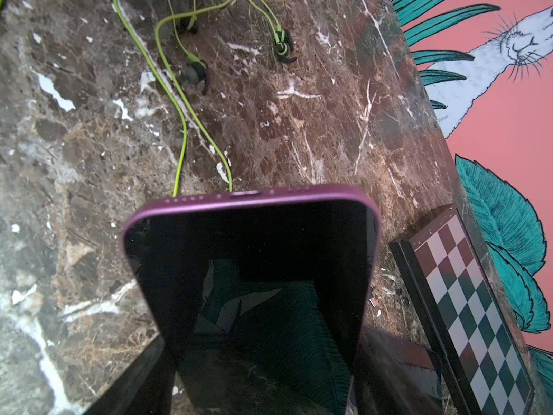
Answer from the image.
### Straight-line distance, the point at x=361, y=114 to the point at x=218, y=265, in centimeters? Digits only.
34.9

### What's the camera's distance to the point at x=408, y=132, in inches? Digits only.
16.0

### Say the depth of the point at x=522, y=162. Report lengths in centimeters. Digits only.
43.0

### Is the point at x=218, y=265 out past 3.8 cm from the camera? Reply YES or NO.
YES

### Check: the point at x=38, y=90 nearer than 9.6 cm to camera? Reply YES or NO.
NO

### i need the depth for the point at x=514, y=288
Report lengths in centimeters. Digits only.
47.5

